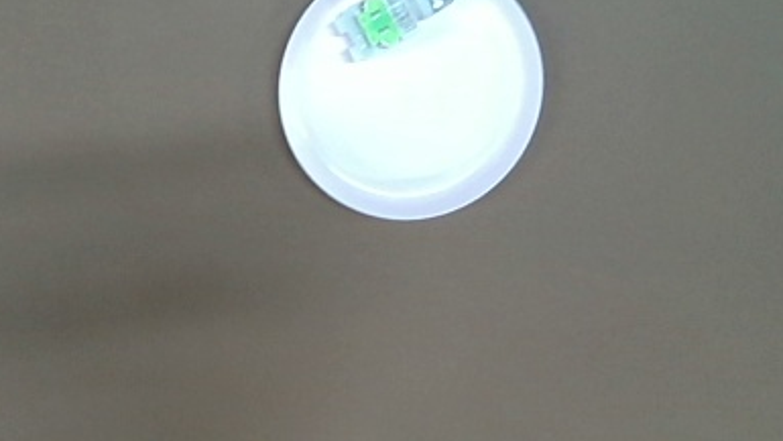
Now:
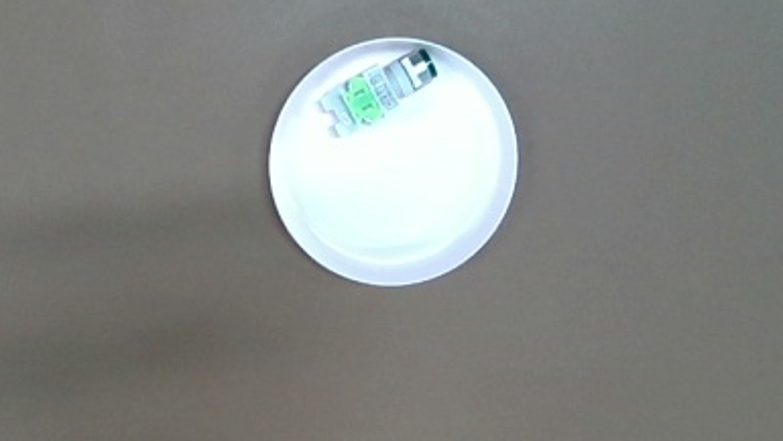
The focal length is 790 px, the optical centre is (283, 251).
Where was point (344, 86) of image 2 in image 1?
[359, 6]
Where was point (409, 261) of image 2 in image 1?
[427, 193]
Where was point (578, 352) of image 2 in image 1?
[599, 290]
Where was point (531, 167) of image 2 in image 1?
[557, 96]
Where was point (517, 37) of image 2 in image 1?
out of view
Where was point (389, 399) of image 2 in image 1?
[402, 337]
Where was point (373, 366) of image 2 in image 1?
[386, 304]
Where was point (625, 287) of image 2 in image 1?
[651, 223]
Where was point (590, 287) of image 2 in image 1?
[614, 223]
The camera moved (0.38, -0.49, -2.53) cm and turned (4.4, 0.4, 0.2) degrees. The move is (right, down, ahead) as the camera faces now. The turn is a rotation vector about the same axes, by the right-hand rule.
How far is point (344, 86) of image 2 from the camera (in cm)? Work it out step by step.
Same point in image 1: (359, 6)
Lens distortion: small
Corrected for the turn = (359, 6) rotated by (-4.4, -0.4, -0.2) degrees = (351, 71)
Parallax in y = 71 - 86 = -15 px
Pixels from centre = 71 - 251 = -180 px
Depth = (focal length × move down - pixels from centre × move ahead) / parallax = (790 × (-0.49) - (-180) × (-2.53)) / (-15) = (-387.1 - 455.4) / (-15) = -842.5 / (-15) = 56.2 cm
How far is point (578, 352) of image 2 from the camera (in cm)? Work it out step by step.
Same point in image 1: (599, 290)
Lens distortion: small
Corrected for the turn = (599, 290) rotated by (-4.4, -0.4, -0.2) degrees = (595, 350)
Parallax in x = 595 - 578 = 17 px
Pixels from centre = 595 - 283 = 312 px
Depth = (focal length × move right - pixels from centre × move ahead) / parallax = (790 × 0.38 - 312 × (-2.53)) / 17 = (300.2 - (-789.36)) / 17 = 1089.56 / 17 = 64.1 cm
